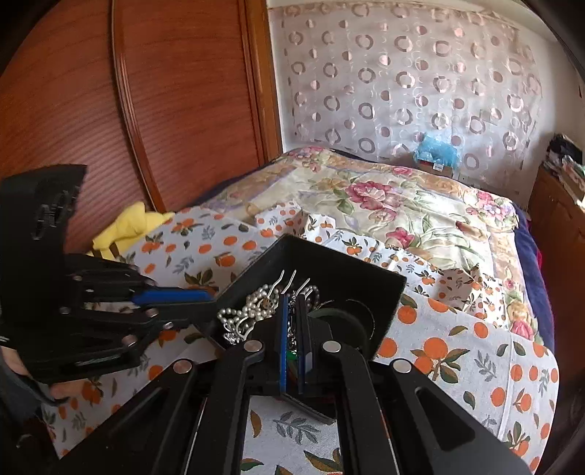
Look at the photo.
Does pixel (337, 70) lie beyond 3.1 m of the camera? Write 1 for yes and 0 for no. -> 0
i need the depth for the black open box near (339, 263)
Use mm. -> The black open box near (339, 263) sits about 200 mm away.
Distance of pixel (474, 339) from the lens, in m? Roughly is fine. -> Roughly 0.16 m.
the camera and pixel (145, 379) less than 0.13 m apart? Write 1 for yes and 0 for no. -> 0
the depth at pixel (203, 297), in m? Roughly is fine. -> It's about 0.16 m away.
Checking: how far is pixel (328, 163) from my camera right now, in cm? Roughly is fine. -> Pixel (328, 163) sits about 121 cm away.
